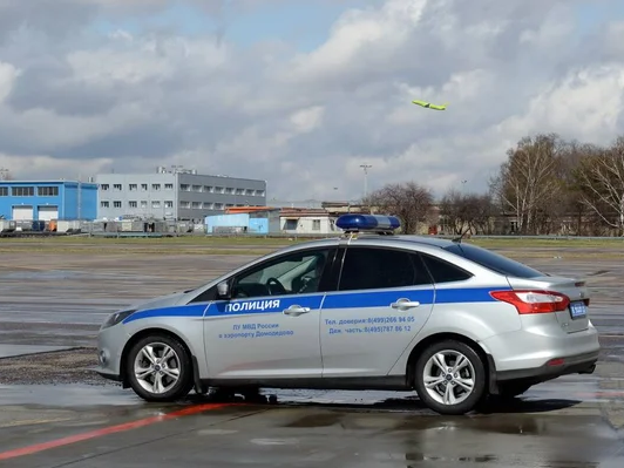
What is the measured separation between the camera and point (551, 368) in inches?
374

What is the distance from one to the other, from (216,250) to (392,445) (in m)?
57.2

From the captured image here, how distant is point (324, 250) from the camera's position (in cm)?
1047

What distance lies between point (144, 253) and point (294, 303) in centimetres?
5007

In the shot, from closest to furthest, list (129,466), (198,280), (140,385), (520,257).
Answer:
(129,466)
(140,385)
(198,280)
(520,257)

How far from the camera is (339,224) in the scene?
1079cm

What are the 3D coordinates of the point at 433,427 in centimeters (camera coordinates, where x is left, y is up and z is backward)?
(-99, -158, -904)

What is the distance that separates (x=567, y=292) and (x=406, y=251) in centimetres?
149

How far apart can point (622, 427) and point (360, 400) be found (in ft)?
9.35

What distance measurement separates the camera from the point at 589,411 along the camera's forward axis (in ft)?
31.9

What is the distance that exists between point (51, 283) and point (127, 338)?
2266 centimetres

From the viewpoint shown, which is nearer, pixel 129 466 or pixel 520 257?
pixel 129 466

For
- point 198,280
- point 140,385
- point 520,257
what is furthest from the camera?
point 520,257

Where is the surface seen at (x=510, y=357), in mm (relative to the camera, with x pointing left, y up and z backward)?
(-1699, -1053, -9485)

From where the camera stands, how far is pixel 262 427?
914cm

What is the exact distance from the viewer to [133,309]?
10945 mm

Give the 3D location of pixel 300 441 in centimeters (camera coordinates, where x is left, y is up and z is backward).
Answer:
(8, -158, -845)

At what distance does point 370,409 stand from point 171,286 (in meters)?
21.1

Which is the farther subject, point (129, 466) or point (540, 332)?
point (540, 332)

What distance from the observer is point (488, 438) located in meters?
8.50

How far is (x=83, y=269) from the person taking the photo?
42068 mm

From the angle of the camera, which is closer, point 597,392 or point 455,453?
point 455,453

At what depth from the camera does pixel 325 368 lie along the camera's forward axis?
33.1ft
